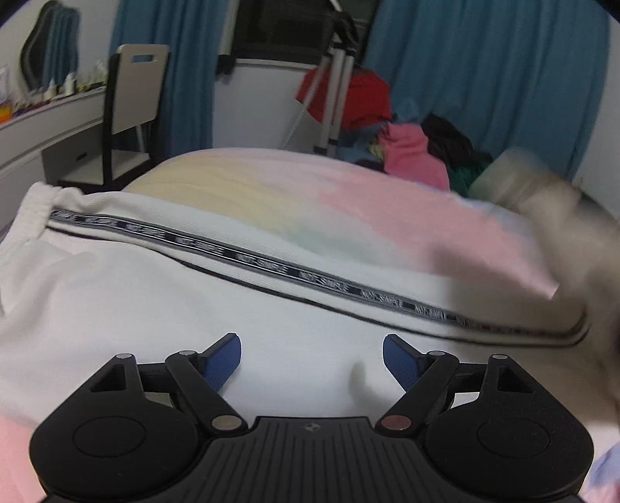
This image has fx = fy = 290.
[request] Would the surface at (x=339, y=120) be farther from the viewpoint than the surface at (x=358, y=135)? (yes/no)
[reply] No.
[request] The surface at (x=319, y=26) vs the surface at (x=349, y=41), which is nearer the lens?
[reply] The surface at (x=349, y=41).
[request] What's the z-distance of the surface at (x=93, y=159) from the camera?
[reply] ~110.1 centimeters.
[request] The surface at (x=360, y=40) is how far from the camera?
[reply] ~119.2 centimeters.
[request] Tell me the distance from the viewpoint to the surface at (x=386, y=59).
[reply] ~120.0 centimeters.
